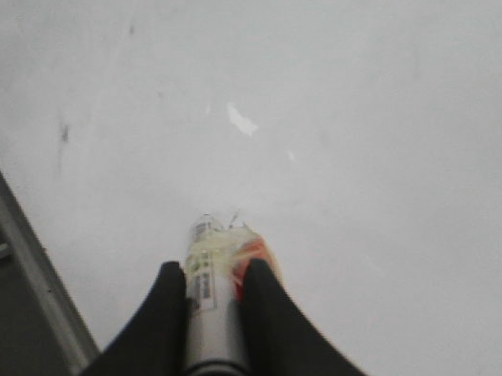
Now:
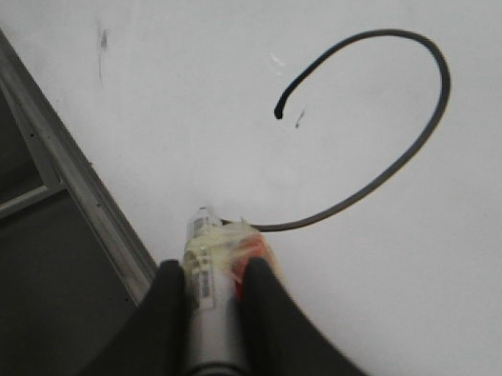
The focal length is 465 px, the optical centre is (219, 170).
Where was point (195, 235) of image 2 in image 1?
moved
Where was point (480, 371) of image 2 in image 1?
out of view
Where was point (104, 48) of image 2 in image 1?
[65, 141]
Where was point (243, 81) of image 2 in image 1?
[185, 184]
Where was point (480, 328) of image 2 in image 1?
out of view
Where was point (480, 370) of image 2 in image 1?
out of view
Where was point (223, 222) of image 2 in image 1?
hidden
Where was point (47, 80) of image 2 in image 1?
[9, 166]
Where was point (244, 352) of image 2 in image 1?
on the gripper
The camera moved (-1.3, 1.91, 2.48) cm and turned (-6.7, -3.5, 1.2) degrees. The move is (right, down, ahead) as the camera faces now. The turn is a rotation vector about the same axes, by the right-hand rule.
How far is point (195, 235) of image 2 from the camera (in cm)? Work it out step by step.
Same point in image 1: it moved, so can't triangulate
Depth ≈ 13.9 cm
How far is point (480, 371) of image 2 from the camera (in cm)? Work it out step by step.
Same point in image 1: out of view, so can't triangulate
Depth ≈ 14.2 cm
